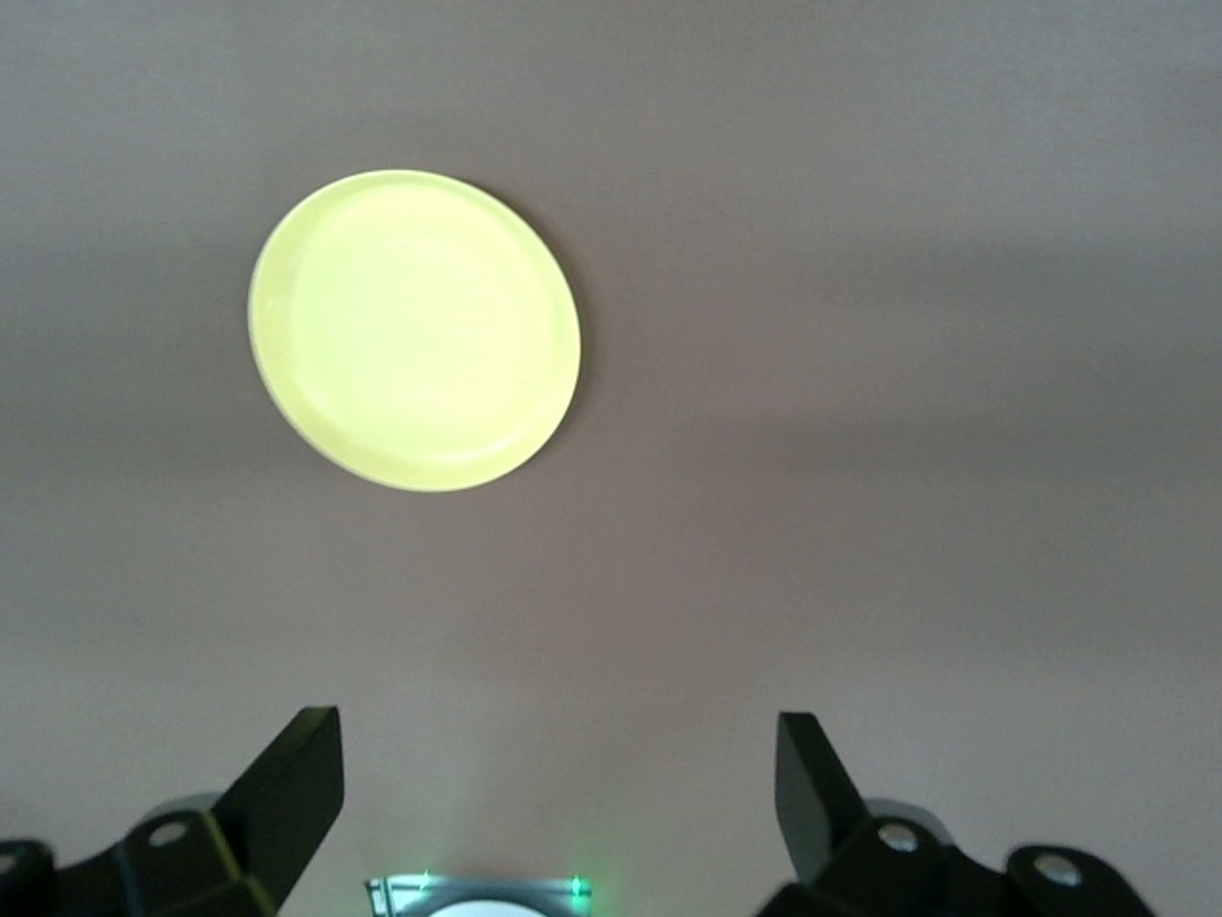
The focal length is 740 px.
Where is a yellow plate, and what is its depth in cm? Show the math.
Pixel: (417, 339)
Edges: (294, 210), (535, 450)
Size in the image = √((535 − 294)² + (450 − 210)²) = 340 px
Real size ≈ 18.8 cm
Depth = focal length × real size ÷ size in the image = 740 × 18.8 ÷ 340 = 40.9 cm
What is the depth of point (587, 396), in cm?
45.0
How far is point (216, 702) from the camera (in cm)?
55.9
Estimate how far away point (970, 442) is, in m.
0.46
